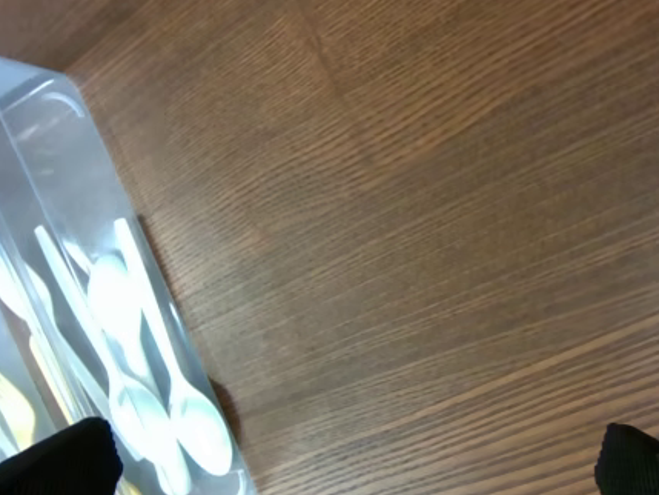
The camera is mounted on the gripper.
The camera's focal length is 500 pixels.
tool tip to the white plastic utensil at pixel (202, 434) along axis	16.4 centimetres.
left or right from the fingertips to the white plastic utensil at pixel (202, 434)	Left.
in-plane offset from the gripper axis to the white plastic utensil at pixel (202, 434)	9.7 centimetres left, then 15.4 centimetres down.
